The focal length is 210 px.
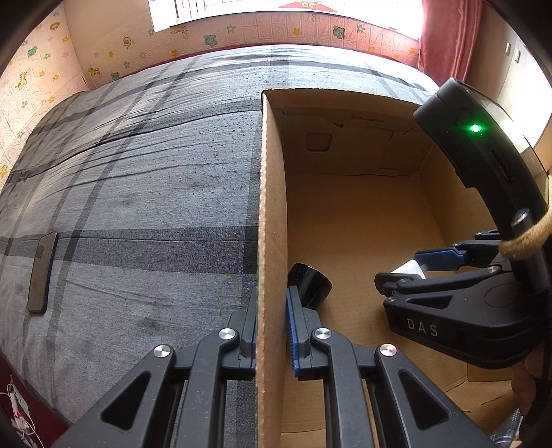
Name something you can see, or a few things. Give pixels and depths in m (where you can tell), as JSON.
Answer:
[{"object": "dark phone", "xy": [43, 272]}, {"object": "plug", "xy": [412, 268], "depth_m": 0.145}, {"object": "red curtain", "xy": [448, 37]}, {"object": "open cardboard box", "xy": [272, 172]}]

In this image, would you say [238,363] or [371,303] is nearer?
[238,363]

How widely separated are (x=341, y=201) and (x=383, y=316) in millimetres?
135

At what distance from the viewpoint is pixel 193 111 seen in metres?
0.364

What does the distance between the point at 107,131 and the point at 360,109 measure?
57.1 cm

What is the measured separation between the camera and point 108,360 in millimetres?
148

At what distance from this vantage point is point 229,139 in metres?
0.299

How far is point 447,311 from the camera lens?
6.1 centimetres

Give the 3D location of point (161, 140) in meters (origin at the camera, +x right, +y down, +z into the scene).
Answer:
(-0.201, -0.179, 0.321)

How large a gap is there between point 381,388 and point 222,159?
29.8 centimetres

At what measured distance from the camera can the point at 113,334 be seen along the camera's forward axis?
6.43 inches

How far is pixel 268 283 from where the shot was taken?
0.088m

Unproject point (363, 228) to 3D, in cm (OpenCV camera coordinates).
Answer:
(9.9, -1.0, 21.5)

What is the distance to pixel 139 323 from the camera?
0.173 meters

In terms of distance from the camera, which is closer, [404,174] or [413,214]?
[413,214]

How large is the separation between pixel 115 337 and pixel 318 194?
0.282m

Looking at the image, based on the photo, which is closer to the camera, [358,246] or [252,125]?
[358,246]

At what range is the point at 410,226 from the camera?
0.700 ft
